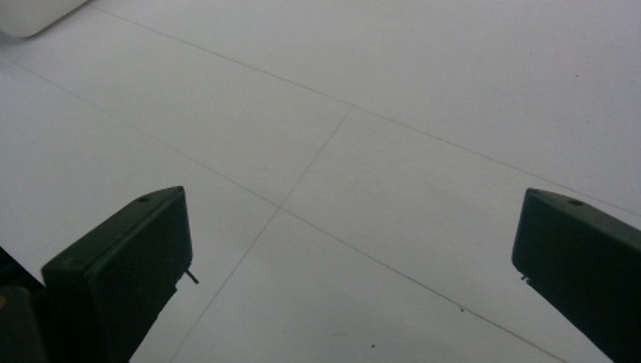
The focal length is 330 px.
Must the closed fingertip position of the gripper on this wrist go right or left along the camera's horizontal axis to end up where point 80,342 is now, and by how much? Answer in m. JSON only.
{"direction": "left", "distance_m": 0.051}

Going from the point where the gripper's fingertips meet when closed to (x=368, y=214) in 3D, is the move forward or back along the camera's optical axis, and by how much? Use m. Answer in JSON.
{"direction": "forward", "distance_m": 0.083}

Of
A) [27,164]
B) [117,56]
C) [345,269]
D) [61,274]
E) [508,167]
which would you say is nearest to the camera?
[61,274]

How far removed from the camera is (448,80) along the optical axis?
24.1 centimetres

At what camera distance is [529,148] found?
0.206m

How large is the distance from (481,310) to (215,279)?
142 millimetres

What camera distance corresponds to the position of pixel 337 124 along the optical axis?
0.230 metres

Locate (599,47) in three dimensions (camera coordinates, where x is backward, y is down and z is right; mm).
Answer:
(-243, -99, 208)

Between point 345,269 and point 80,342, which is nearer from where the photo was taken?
point 80,342

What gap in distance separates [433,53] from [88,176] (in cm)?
27.1

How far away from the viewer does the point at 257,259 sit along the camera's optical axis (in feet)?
0.617

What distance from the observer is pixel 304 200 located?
0.204 m

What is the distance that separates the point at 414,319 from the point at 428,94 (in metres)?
0.154

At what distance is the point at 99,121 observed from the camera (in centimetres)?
25.4

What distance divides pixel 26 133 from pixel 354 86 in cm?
25.8

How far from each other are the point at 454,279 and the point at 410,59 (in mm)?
168

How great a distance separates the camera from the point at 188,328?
0.173m

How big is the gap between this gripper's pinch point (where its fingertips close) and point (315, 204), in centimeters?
9.0

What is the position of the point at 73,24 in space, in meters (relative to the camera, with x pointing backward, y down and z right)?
(-0.323, -0.155, -0.244)

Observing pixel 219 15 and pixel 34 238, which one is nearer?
pixel 34 238

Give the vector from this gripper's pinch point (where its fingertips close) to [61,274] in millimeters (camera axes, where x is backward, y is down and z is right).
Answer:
(58, 9, -52)

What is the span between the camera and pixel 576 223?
7.1 centimetres

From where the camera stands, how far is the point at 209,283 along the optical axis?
0.184 metres

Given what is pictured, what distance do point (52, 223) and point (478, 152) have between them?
280 millimetres

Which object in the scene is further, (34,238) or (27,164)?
(27,164)

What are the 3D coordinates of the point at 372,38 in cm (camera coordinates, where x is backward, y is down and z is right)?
(-27.3, -11.9, 4.4)

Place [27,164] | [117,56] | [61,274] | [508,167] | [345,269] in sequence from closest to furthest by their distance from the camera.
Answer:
1. [61,274]
2. [345,269]
3. [508,167]
4. [27,164]
5. [117,56]
